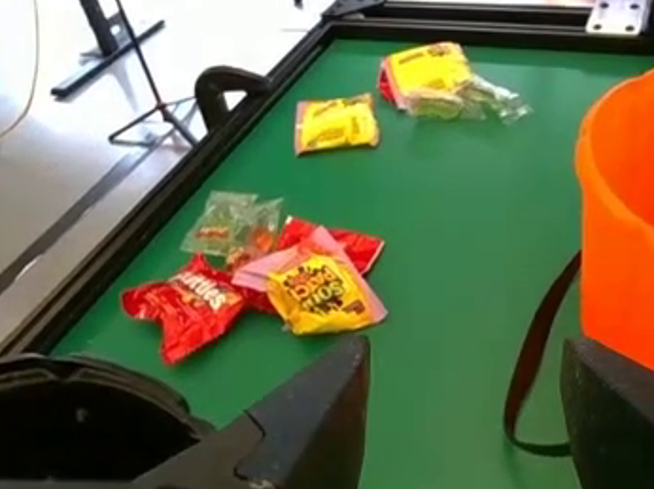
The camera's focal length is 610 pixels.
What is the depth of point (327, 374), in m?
0.087
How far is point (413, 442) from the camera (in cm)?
32.2
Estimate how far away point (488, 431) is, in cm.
32.2
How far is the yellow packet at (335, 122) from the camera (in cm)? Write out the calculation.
Real size: about 7.0 cm
Edges: (296, 128), (373, 118)
Size in pixels = sqrt((373 - 296)^2 + (128 - 118)^2) = 78 px
Distance = focal length * real size / size in pixels = 610 * 7.0 / 78 = 54.7 cm
